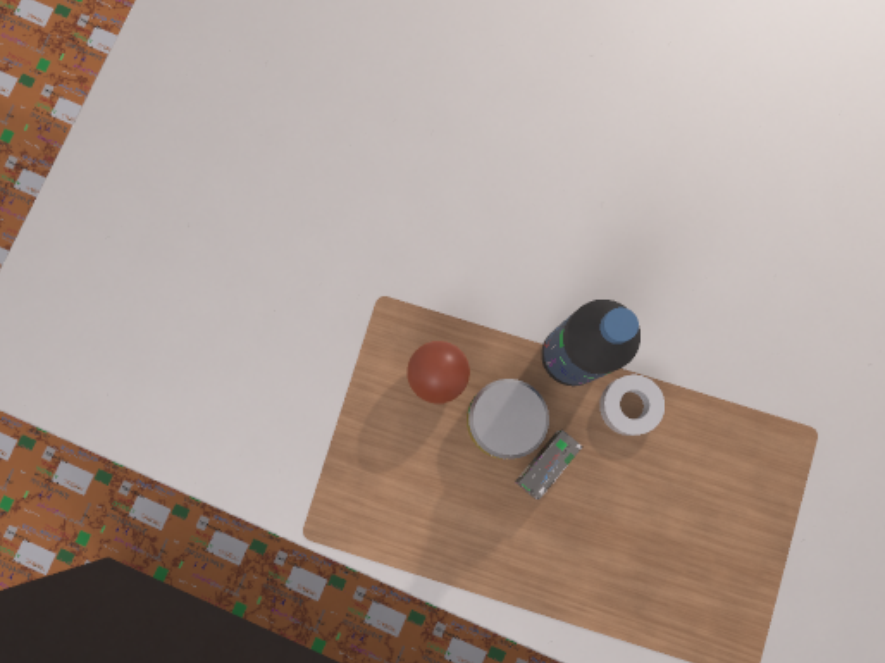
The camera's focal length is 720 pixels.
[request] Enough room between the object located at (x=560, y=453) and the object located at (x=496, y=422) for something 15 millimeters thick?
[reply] no
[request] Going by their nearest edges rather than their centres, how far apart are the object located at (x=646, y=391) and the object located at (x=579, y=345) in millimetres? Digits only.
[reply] 16
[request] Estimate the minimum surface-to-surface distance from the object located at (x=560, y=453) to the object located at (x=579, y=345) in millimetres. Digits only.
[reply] 52
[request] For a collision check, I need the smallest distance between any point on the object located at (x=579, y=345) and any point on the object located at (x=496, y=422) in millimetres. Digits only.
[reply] 28
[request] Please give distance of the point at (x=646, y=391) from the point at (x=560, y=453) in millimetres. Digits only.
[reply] 118
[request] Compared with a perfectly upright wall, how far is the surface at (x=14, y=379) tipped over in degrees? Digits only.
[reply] 90
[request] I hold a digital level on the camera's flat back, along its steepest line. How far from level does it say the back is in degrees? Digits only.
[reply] 11
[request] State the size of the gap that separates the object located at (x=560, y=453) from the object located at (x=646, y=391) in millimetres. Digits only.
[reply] 43
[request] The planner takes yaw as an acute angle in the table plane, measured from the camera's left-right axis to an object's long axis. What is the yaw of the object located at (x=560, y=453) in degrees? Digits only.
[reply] 50
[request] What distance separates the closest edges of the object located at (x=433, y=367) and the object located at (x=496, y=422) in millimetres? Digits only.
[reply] 14
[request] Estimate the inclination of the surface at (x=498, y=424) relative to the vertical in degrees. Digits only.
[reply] 90
